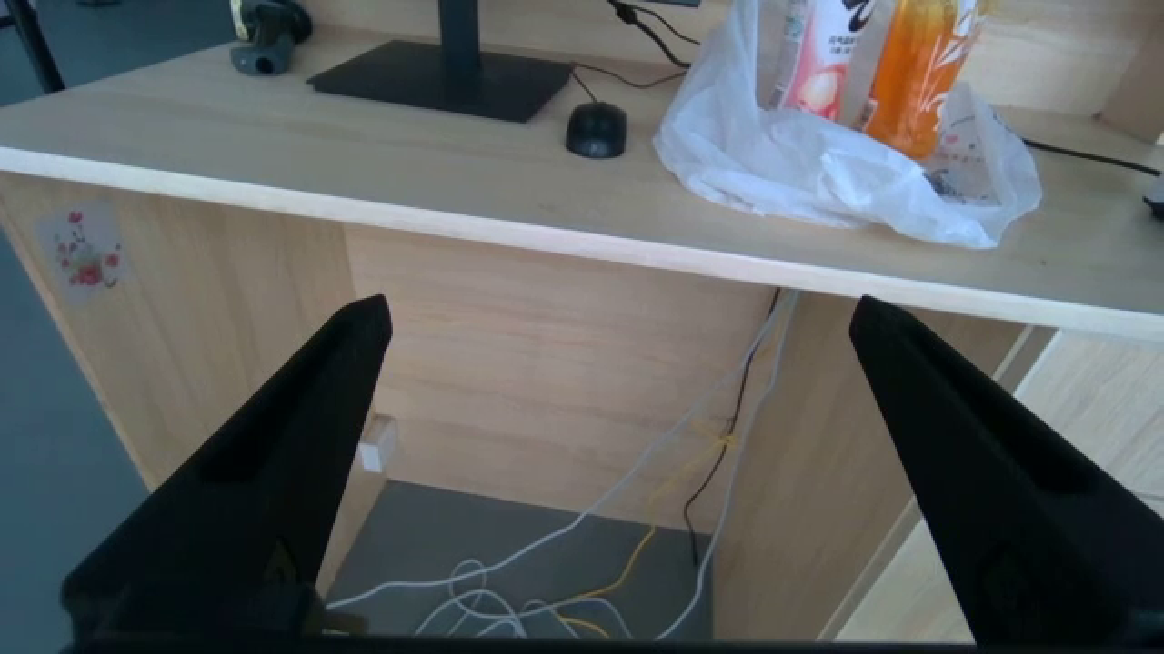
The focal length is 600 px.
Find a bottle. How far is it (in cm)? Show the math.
Pixel: (935, 26)
Edges: (884, 54), (956, 81)
Size in pixels = √((956 − 884)² + (81 − 54)²) = 77 px
True size ≈ 6.0 cm
Distance from the camera = focal length × true size ÷ size in pixels = 600 × 6.0 ÷ 77 = 46.8 cm
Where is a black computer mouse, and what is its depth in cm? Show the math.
Pixel: (595, 135)
Edges: (568, 129), (626, 129)
Size in pixels = 626 − 568 = 58 px
True size ≈ 5.0 cm
Distance from the camera = focal length × true size ÷ size in pixels = 600 × 5.0 ÷ 58 = 51.7 cm
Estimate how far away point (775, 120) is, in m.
0.420
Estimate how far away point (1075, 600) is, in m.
0.071
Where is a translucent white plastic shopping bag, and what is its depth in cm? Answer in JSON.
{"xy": [773, 162], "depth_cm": 42.7}
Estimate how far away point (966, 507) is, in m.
0.094
